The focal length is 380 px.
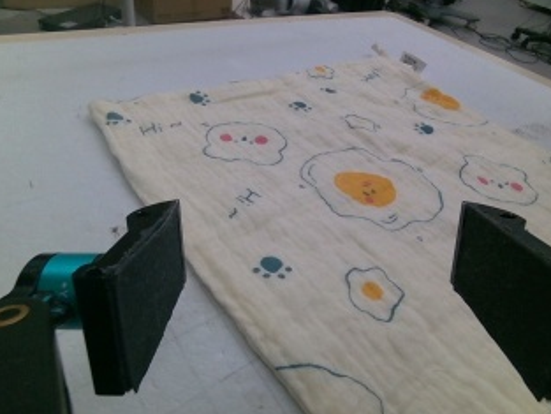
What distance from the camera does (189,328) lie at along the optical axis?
0.154 metres

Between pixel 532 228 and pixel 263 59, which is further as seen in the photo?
pixel 263 59

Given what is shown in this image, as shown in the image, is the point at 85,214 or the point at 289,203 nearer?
the point at 85,214

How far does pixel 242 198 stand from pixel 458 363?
13.2cm

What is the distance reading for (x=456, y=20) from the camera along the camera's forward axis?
124.93 inches

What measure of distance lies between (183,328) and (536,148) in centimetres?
31.4

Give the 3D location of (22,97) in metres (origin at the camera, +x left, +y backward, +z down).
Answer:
(0.173, -0.261, -0.074)

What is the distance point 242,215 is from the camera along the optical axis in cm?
20.6

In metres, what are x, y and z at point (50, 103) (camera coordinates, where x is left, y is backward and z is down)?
(0.153, -0.261, -0.071)

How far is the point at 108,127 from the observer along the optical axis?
0.249 m

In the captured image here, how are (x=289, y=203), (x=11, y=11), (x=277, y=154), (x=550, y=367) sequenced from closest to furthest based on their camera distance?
(x=550, y=367) → (x=289, y=203) → (x=277, y=154) → (x=11, y=11)

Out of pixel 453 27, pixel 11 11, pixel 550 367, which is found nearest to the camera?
pixel 550 367

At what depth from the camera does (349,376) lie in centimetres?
14.8

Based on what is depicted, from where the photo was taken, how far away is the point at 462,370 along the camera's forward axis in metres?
0.156

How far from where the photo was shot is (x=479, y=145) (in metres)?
0.302

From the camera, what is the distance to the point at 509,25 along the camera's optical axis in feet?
11.289

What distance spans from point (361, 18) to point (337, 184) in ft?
1.288

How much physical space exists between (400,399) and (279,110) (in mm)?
218

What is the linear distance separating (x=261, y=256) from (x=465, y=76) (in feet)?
1.183

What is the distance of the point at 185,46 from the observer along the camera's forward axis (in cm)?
36.5

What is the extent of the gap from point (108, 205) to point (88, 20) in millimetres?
2221

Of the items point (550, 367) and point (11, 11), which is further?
point (11, 11)

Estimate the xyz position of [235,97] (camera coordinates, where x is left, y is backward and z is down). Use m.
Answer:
(0.032, -0.304, -0.087)
